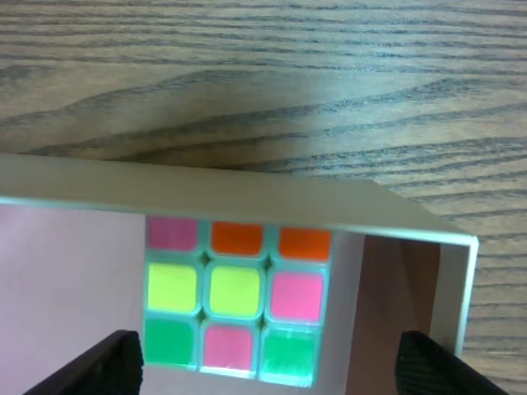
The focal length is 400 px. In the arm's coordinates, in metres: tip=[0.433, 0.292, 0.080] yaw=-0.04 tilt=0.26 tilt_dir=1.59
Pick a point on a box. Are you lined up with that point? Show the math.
Box: at (8, 233)
Where the gripper would land: (262, 309)
Gap right in the image ≈ -0.114 m
Gap up in the image ≈ 0.007 m
Image right, in the arm's axes = (cos(yaw), sin(yaw)) = (cos(-0.04), sin(-0.04)) = (0.999, -0.040)
Image up, in the arm's axes = (-sin(yaw), cos(yaw)) = (0.040, 0.999)
Move = gap right × image right + gap up × image up = -0.114 × (0.999, -0.040) + 0.007 × (0.040, 0.999) = (-0.114, 0.012) m
New position = tip + move = (0.433, 0.292) + (-0.114, 0.012) = (0.319, 0.304) m
Distance to move = √((-0.114)² + 0.012²) = 0.115 m
Lined up (within 0.02 m)? 0.115 ≥ 0.02, so no
